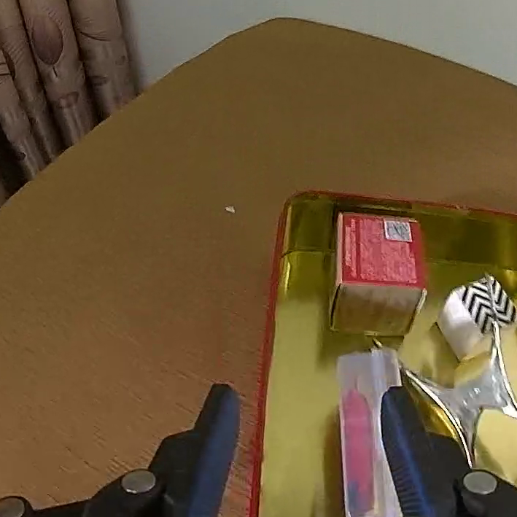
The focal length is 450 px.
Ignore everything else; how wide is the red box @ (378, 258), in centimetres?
Best guess: 4.2 cm.

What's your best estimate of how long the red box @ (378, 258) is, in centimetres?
6.3 cm end to end.

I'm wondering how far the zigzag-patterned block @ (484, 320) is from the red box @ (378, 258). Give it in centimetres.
approx 6.3 cm

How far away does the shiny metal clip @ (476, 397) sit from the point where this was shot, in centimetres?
That's 22.0 cm.

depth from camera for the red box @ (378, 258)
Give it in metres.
About 0.214 m from the camera.

